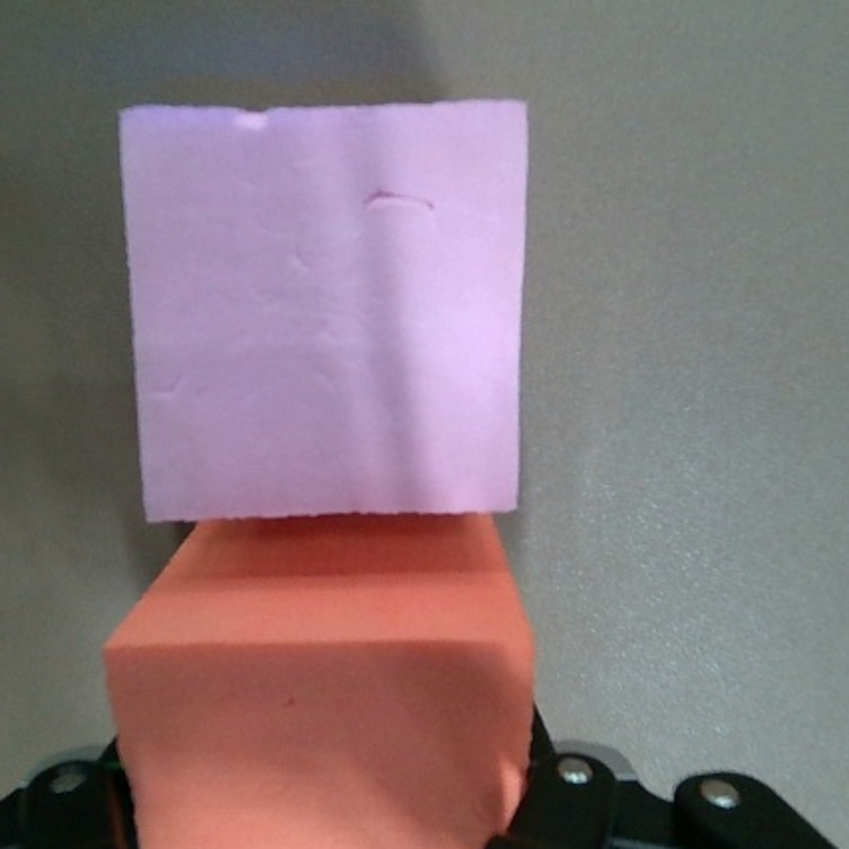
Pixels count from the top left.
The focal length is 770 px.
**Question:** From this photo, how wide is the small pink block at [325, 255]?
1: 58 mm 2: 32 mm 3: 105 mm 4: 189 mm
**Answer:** 1

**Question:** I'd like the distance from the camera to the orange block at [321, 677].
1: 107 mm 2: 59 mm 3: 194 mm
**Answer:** 1

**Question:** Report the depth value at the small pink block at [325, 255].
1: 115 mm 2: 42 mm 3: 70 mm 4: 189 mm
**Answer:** 1

